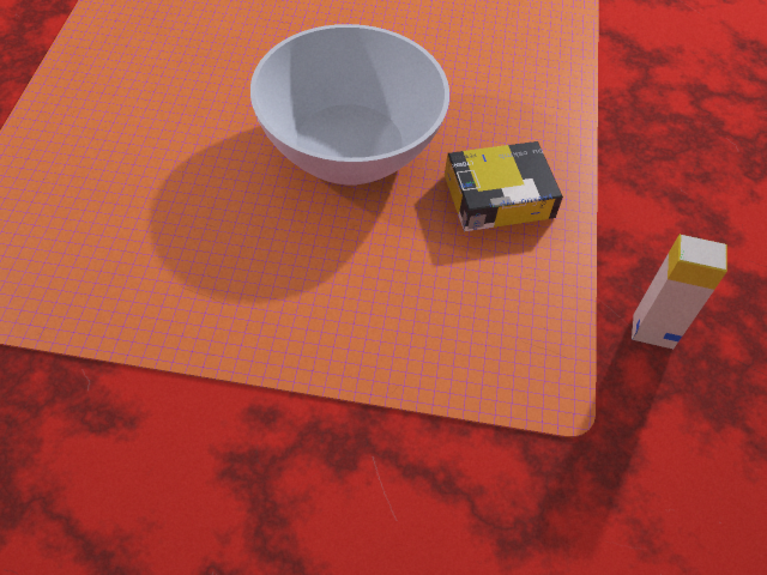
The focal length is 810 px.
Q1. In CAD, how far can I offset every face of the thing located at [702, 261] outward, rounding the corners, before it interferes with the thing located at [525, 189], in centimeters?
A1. About 8.1 cm

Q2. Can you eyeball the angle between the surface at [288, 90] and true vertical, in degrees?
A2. About 30°

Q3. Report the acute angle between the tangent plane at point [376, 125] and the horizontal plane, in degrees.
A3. About 0°

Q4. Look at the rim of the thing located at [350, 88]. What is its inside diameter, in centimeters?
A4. About 11.9 cm

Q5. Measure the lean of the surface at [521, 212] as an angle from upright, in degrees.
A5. About 0°

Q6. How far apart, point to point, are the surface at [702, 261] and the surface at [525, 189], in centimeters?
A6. About 12.9 cm

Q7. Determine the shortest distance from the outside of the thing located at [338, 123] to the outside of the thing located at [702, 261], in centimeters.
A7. About 15.4 cm

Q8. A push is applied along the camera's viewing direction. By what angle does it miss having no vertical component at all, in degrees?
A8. About 56°

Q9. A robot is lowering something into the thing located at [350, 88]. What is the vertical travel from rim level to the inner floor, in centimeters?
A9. About 4.7 cm

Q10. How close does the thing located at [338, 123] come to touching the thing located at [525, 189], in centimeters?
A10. About 1.4 cm

